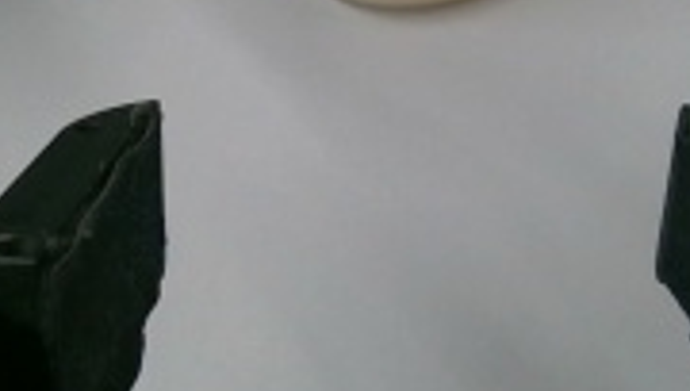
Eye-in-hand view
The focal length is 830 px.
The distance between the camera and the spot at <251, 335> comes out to 22 centimeters.
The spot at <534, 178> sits 23 centimeters from the camera.
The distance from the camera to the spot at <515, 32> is 26 centimeters.
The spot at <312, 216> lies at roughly 24 centimeters from the camera.
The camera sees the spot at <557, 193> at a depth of 22 centimeters.
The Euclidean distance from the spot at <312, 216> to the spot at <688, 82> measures 11 centimeters.
